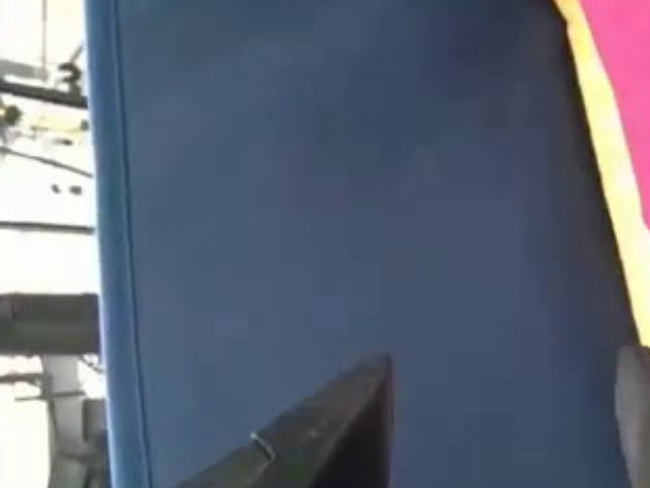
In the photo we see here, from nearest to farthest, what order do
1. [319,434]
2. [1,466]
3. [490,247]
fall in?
[319,434] → [490,247] → [1,466]

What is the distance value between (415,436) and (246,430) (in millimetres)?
56

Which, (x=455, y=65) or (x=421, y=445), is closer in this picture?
(x=421, y=445)

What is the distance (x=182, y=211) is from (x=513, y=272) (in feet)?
0.398

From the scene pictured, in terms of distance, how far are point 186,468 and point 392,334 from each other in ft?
0.251

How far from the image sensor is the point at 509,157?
27.1 cm

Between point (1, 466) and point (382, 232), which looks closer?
point (382, 232)

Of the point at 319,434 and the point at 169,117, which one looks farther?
the point at 169,117

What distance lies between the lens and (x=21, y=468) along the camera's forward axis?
7.683ft

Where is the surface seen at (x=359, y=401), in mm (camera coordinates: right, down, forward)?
(4, 20, 84)

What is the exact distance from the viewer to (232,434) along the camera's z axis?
0.658ft

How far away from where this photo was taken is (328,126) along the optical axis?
0.244 meters

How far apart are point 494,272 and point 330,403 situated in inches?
7.02

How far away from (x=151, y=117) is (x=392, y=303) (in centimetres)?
9.7

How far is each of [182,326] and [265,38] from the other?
0.105 meters

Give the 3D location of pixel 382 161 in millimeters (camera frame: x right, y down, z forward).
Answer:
(22, -30, 248)

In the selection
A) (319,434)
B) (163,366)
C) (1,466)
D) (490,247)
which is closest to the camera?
(319,434)

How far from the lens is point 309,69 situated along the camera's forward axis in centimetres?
24.8

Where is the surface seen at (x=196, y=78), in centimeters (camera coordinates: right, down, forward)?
(-4.0, -5.4, 23.4)

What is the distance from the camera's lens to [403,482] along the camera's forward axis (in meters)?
0.214

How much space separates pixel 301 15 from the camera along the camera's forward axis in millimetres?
253

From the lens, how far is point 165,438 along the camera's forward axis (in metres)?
0.196

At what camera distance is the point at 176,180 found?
22.2 centimetres
